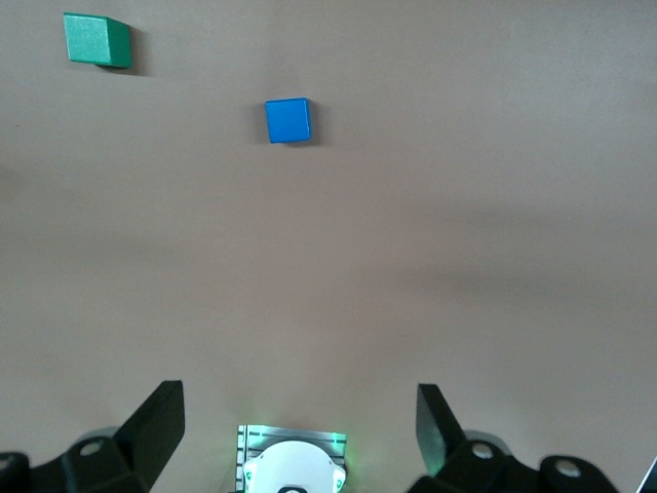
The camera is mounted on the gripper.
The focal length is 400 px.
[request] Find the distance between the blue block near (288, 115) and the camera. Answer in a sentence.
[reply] The range from the camera to the blue block near (288, 115) is 47.8 centimetres.
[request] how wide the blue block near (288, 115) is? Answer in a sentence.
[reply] The blue block near (288, 115) is approximately 5.2 centimetres in width.
